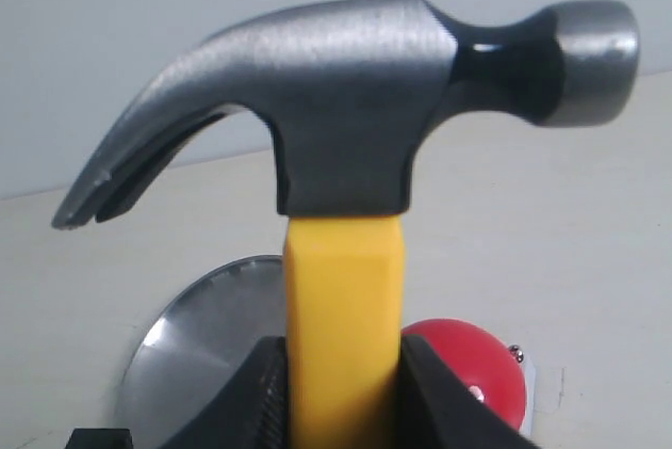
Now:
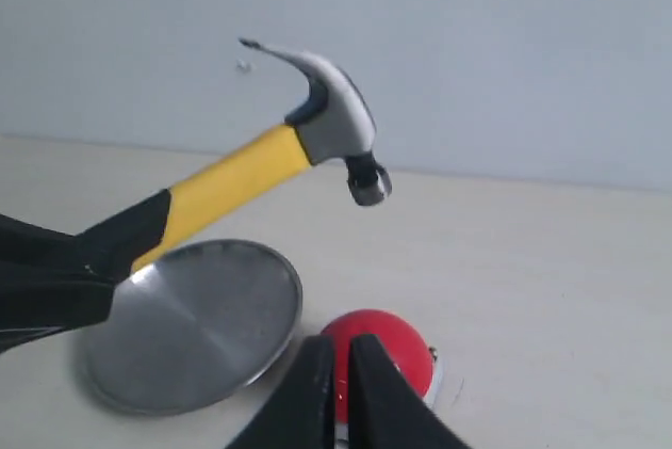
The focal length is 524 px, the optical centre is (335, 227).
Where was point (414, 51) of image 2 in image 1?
out of view
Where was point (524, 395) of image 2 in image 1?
[646, 371]
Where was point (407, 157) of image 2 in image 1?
hidden
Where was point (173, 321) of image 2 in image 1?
[204, 376]
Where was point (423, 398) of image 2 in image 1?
[521, 419]
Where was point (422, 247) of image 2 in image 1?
[461, 207]
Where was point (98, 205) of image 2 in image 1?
[96, 255]
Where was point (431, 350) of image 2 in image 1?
[514, 350]
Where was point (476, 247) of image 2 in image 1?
[526, 189]
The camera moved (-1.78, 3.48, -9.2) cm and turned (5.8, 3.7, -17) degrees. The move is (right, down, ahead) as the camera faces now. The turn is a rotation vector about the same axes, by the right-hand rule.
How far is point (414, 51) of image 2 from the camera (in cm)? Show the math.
Same point in image 1: out of view, so can't triangulate
Depth by eye ≈ 54.8 cm
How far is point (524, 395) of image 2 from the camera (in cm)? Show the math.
Same point in image 1: (646, 371)
Lens distortion: small
Corrected for the turn = (646, 371) rotated by (-5.8, -3.7, 17) degrees = (551, 505)
Parallax in y = 505 - 395 = 110 px
Pixels from centre = 505 - 227 = 278 px
Depth = (focal length × move down - pixels from centre × move ahead) / parallax = (524 × 3.48 - 278 × (-9.2)) / 110 = (1823.52 - (-2557.6)) / 110 = 4381.12 / 110 = 39.8 cm
